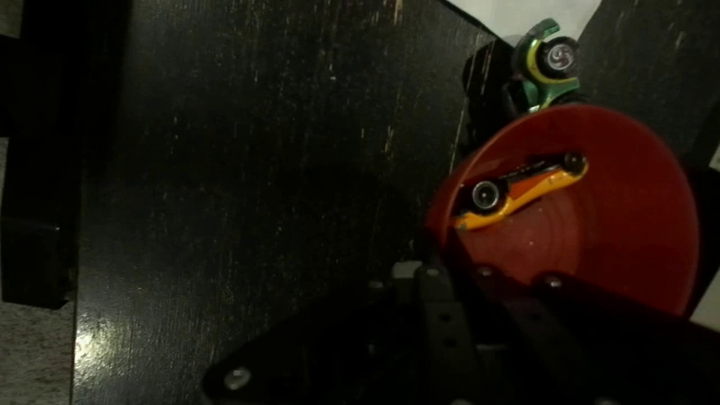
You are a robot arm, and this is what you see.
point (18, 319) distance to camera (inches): 28
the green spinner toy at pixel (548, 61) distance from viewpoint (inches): 10
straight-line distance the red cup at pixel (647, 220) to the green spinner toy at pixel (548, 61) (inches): 5
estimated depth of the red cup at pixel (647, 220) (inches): 7
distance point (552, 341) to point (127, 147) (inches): 12
